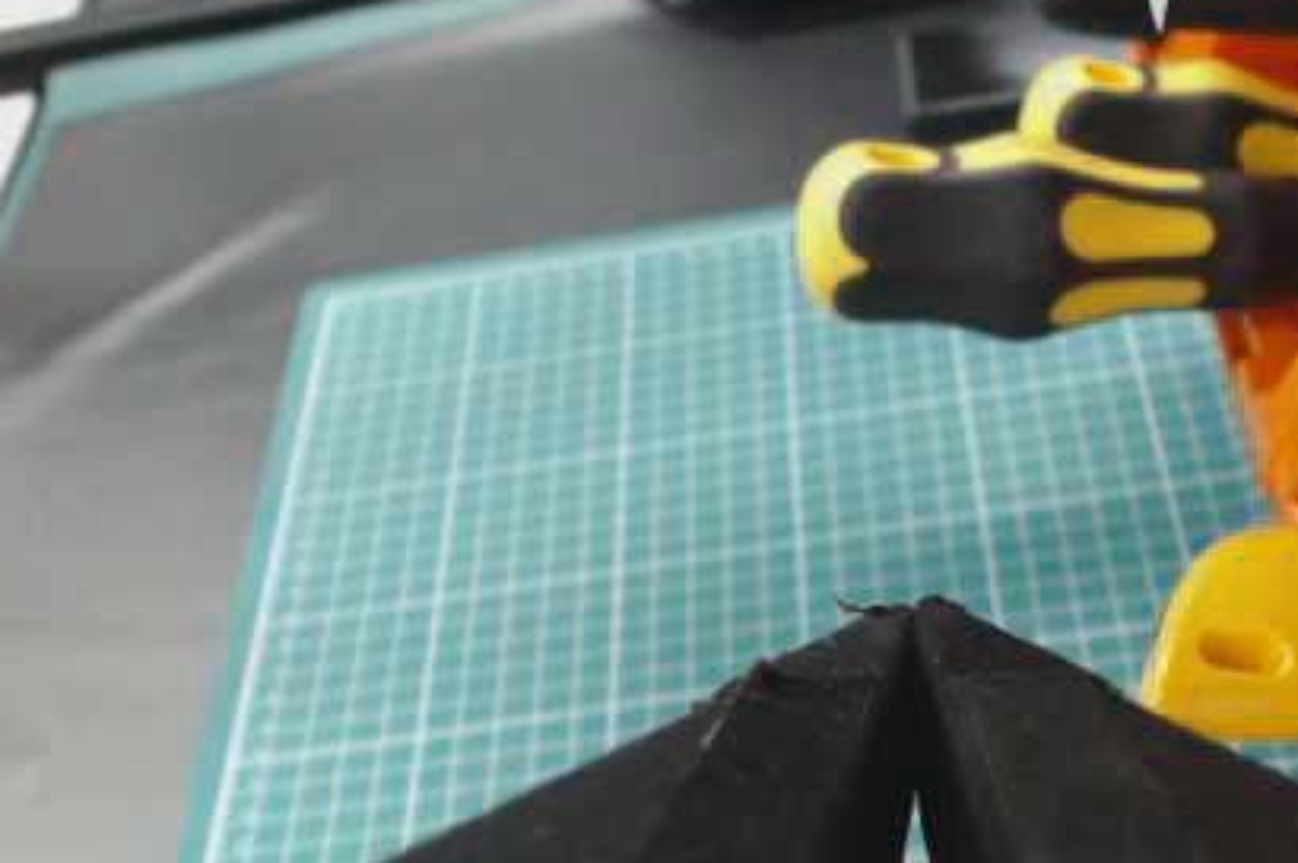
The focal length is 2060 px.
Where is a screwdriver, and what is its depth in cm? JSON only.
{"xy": [1010, 236], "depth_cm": 30.9}
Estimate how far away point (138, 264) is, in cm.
66.9
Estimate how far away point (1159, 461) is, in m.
0.54
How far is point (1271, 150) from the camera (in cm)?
33.2
